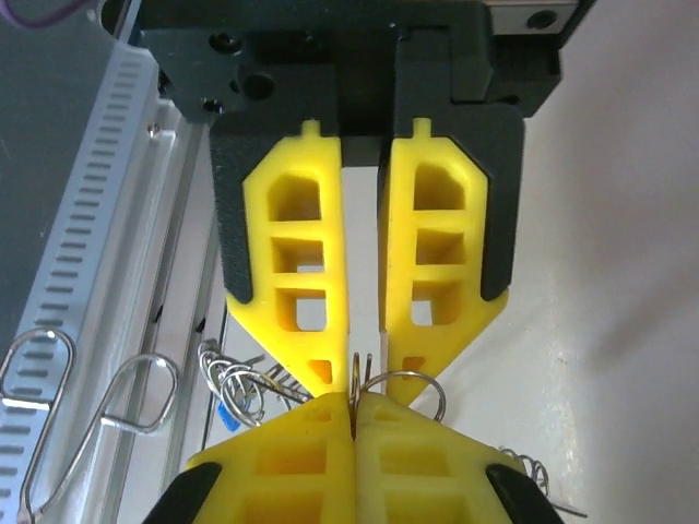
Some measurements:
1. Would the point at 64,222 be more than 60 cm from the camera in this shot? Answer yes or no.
No.
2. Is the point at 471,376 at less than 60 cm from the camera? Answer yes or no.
Yes.
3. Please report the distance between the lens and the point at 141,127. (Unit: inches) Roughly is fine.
13 in.
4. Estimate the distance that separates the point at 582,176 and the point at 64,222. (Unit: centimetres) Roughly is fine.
39 cm.
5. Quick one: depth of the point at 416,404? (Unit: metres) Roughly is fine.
0.27 m.
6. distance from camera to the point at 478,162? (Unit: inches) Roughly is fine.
3 in.
